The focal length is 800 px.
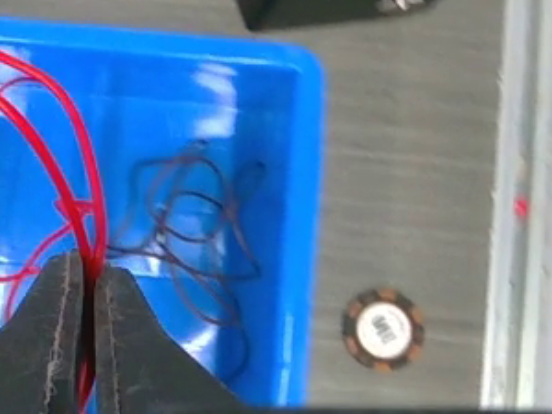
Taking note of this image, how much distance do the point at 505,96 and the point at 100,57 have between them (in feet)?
0.745

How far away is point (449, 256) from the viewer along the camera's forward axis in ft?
1.425

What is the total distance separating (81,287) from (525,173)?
1.211ft

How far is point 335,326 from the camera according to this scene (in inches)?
16.45

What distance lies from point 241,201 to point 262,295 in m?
0.058

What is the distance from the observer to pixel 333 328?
0.418 meters

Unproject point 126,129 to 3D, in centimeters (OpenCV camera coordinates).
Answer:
(-7.6, -3.9, 39.6)

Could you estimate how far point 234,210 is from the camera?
0.400 meters

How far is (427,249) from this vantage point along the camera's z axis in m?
0.432

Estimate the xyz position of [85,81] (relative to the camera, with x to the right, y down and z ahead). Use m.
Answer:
(-0.090, -0.059, 0.368)

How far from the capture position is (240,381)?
0.383 metres

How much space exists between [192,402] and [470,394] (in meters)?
0.371

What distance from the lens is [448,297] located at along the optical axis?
0.432m

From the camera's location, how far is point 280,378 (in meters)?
0.327

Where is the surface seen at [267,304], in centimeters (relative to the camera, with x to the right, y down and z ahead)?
(-0.5, 4.2, 35.2)

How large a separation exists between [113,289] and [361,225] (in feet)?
1.019

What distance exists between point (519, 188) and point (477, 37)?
82 millimetres

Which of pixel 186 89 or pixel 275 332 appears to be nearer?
pixel 275 332

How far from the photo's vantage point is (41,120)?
0.390 m

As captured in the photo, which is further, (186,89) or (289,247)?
(186,89)
